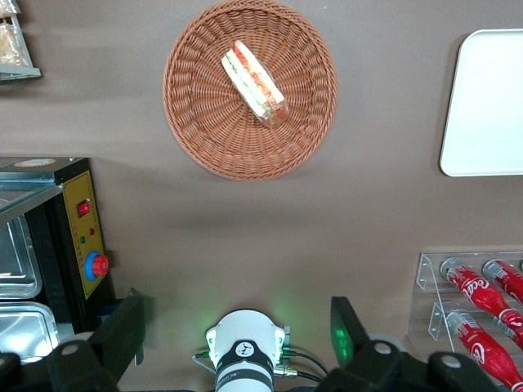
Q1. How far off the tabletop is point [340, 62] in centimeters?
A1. 0.0

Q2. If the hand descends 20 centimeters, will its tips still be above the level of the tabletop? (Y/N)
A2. Y

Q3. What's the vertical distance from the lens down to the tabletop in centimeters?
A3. 61.4

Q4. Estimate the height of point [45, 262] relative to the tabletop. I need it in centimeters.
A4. 13.8

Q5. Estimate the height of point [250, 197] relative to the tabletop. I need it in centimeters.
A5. 0.0

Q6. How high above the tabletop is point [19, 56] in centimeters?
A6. 4.5

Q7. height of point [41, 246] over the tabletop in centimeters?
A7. 14.0

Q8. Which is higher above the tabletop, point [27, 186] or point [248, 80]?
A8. point [27, 186]

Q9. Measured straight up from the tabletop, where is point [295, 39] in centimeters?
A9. 2.9

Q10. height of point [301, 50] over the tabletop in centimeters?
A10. 2.2

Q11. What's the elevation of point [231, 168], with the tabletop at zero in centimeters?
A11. 4.3

